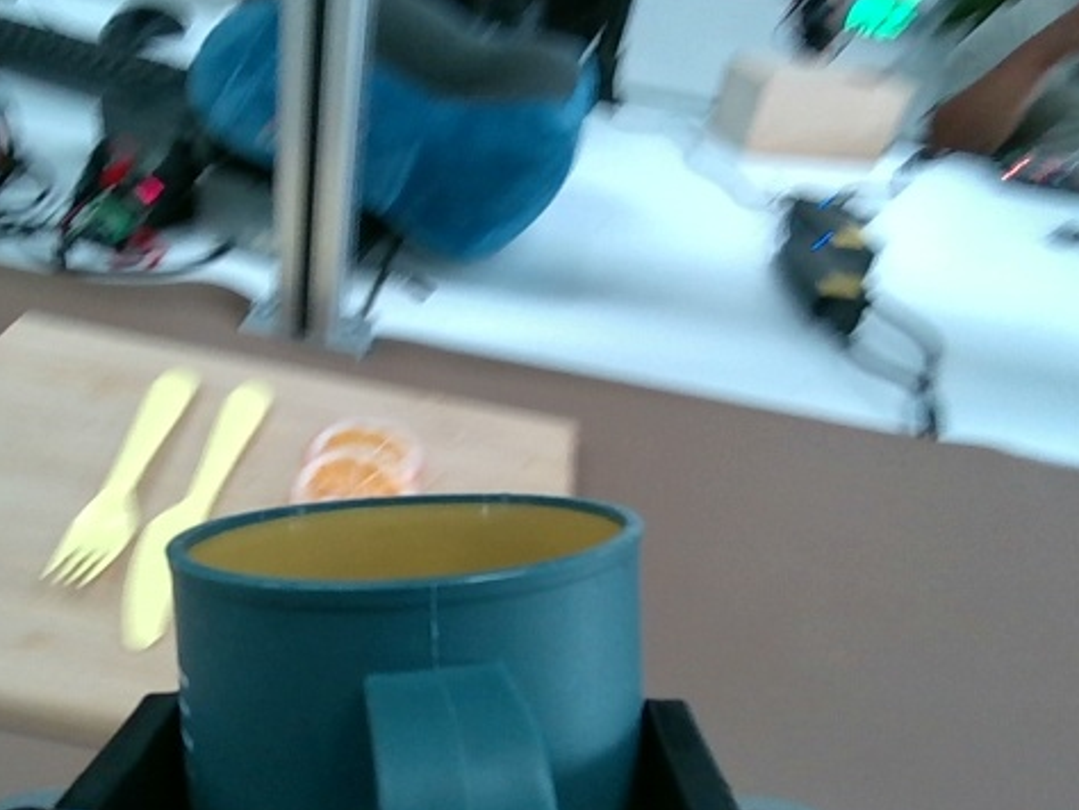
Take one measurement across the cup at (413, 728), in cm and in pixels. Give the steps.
Actual size ~ 6.4 cm
Edge pixels: (183, 732), (638, 726)
Apparent size = sqrt((638 - 183)**2 + (732 - 726)**2) = 455 px
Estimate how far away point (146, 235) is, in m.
0.650
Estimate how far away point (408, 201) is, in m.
0.629
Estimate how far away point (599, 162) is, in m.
0.930
